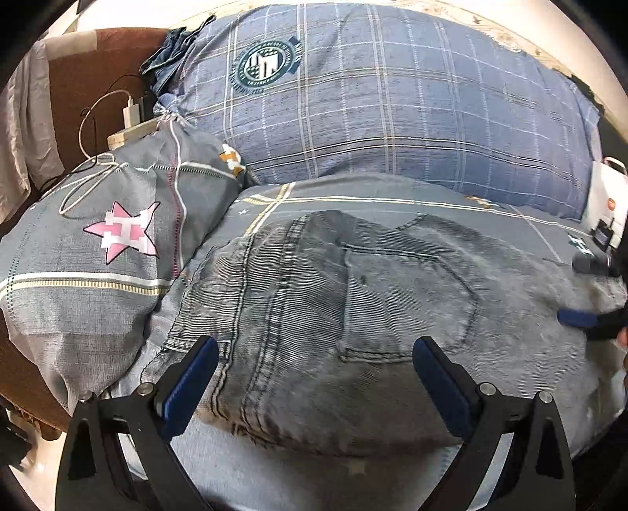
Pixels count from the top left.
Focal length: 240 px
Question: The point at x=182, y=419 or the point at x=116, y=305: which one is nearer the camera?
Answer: The point at x=182, y=419.

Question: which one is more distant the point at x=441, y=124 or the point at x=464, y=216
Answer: The point at x=441, y=124.

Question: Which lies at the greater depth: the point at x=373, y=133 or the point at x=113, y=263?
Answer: The point at x=373, y=133.

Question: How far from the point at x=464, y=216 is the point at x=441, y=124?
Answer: Around 20.9cm.

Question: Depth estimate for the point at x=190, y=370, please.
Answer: Around 8.1cm.

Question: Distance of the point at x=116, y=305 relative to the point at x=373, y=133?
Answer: Around 46.5cm.

